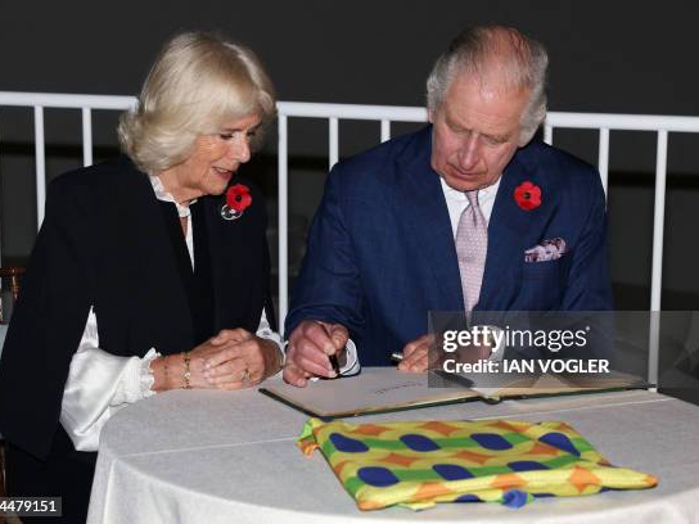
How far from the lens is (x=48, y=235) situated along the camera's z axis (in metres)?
2.62

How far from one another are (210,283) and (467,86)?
0.74 metres

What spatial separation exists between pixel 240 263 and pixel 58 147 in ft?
12.0

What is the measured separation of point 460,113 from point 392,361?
59 centimetres

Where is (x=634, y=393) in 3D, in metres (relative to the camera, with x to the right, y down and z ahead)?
(0.52, 0.24, 2.24)

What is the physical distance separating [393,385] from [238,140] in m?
0.72

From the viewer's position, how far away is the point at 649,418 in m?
2.07

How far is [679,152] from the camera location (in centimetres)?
669

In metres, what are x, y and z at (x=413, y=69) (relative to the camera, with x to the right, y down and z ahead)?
(0.34, -1.02, 6.56)

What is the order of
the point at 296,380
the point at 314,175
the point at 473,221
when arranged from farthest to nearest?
the point at 314,175, the point at 473,221, the point at 296,380

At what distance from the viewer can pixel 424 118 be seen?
126 inches

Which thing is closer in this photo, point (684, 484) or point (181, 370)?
point (684, 484)

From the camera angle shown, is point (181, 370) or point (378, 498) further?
point (181, 370)

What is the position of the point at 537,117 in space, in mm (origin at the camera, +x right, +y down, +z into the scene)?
(402, -309, 2636)

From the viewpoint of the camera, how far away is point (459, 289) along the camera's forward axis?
2.71 metres

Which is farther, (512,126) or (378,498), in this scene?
(512,126)

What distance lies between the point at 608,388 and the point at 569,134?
182 inches

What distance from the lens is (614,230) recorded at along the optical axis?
676 centimetres

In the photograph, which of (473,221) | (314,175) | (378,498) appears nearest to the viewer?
(378,498)

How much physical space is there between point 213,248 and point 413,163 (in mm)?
494

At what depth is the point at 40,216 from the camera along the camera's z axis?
3.68m

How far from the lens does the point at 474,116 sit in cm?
254

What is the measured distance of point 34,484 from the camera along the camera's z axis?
104 inches
